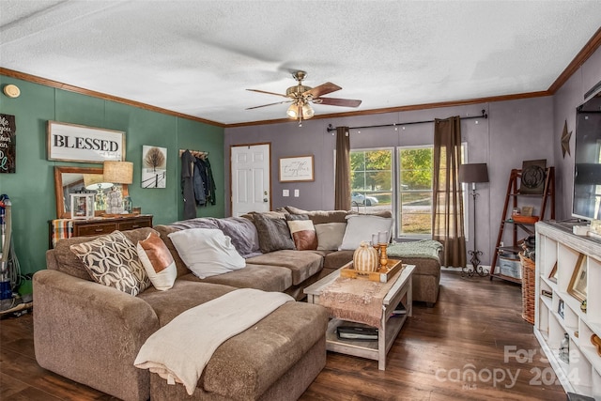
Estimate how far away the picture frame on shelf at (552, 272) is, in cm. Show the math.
Endpoints: (555, 261), (554, 282)
Physical span ≈ 15.7 cm
Span in pixels = sqrt((555 - 554)^2 + (282 - 261)^2) = 21 px
Focal length ≈ 350 px
Distance = focal length * physical span / span in pixels = 350 * 15.7 / 21 = 261.7 cm
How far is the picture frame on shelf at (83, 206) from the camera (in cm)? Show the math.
Endpoints: (82, 193), (82, 219)
Physical span ≈ 30.3 cm
Span in pixels = 219 - 193 = 26 px
Distance = focal length * physical span / span in pixels = 350 * 30.3 / 26 = 407.9 cm
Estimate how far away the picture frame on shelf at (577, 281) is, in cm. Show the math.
Endpoints: (580, 253), (579, 301)
Physical span ≈ 30.0 cm
Span in pixels = sqrt((580 - 579)^2 + (301 - 253)^2) = 48 px
Distance = focal length * physical span / span in pixels = 350 * 30.0 / 48 = 218.8 cm
